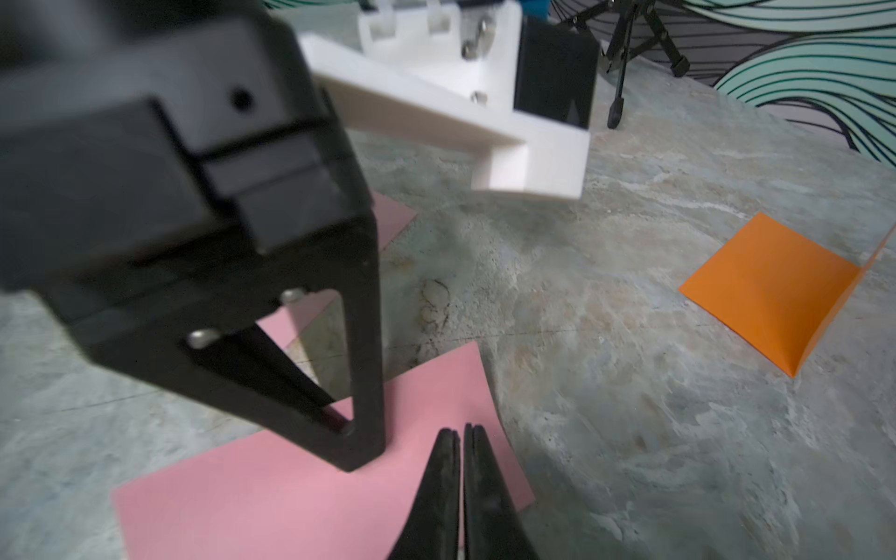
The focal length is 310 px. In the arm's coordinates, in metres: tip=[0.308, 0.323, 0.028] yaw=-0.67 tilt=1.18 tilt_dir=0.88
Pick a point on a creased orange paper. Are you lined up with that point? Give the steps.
Creased orange paper: at (771, 290)
Spot straight below the gripper: (453, 474)
Error right in the picture ≈ 0.180 m
Error up in the picture ≈ 0.089 m
Picture right, in the arm's axes = (cos(yaw), sin(yaw)) = (cos(-0.67), sin(-0.67)) = (0.784, -0.621)
Picture up, in the arm's axes = (-sin(yaw), cos(yaw)) = (0.621, 0.784)
Move = error right · picture right + error up · picture up = 0.180 · (0.784, -0.621) + 0.089 · (0.621, 0.784) = (0.196, -0.042) m
Goal = tip + move = (0.308, 0.323) + (0.196, -0.042) = (0.504, 0.281) m
Length of the move = √(0.196² + (-0.042)²) = 0.200 m
Lined up (within 0.02 m)? 0.200 ≥ 0.02, so no
